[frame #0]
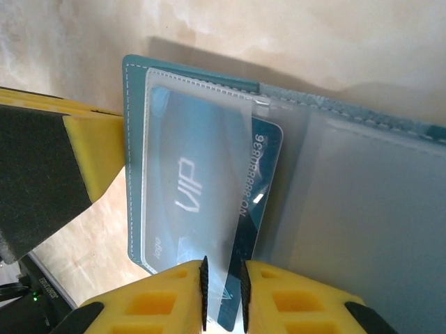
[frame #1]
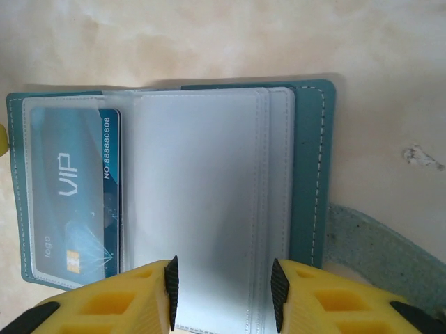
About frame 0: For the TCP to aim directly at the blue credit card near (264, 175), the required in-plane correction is 11 mm to the right and 36 mm up.
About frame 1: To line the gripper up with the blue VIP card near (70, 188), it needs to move 72 mm to the left.
